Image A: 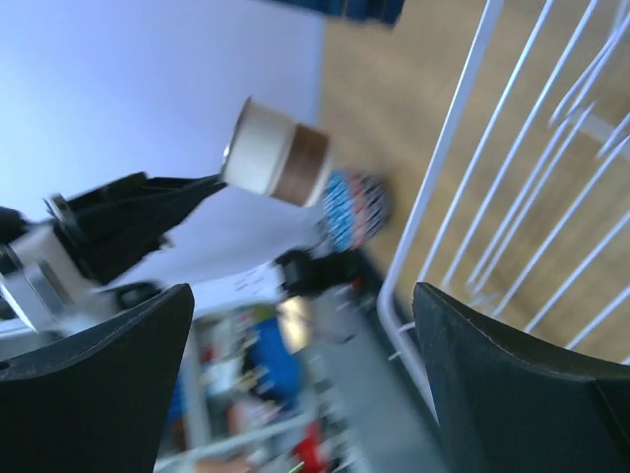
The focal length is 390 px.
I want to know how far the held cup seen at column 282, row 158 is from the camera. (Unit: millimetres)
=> 320
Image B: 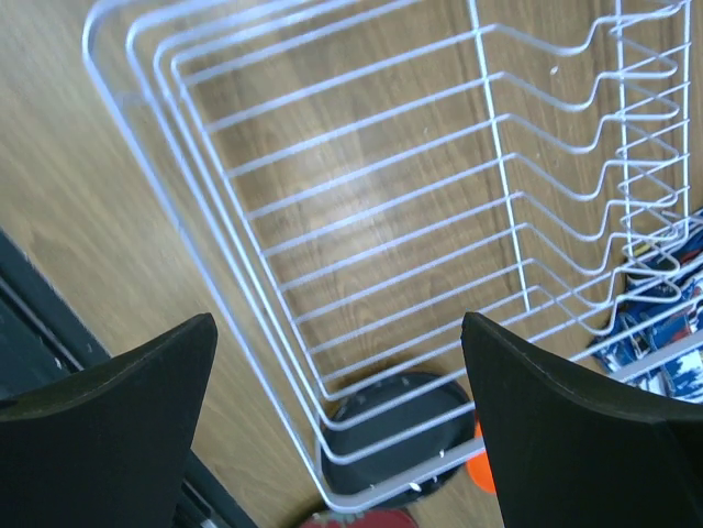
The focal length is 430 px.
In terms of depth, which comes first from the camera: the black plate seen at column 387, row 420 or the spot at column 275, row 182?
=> spot at column 275, row 182
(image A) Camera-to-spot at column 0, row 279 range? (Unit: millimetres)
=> 246
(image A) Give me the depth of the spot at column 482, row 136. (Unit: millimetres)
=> 373
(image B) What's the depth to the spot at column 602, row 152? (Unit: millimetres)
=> 371
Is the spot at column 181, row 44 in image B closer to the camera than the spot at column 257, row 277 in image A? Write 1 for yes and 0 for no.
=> 1
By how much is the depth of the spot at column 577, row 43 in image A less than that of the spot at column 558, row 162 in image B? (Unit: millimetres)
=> 88
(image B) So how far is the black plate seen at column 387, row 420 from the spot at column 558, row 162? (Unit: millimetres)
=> 271
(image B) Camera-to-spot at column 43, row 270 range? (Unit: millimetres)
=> 295
